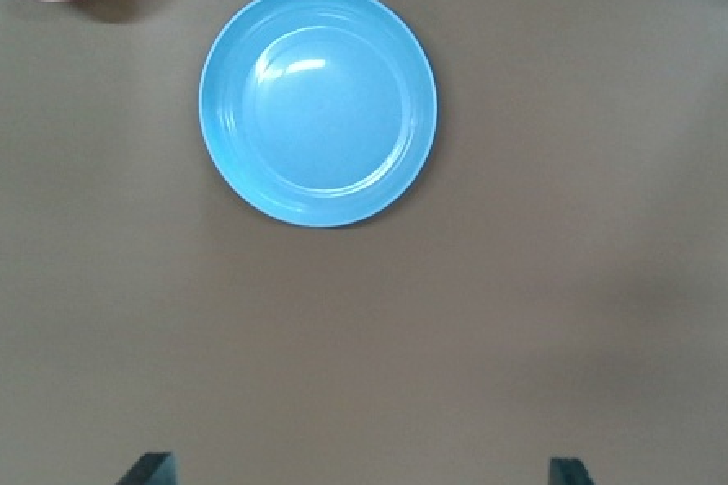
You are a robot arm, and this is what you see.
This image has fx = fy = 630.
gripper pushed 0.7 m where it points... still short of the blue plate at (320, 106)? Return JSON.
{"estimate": false}

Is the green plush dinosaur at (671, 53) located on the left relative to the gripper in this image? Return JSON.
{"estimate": null}

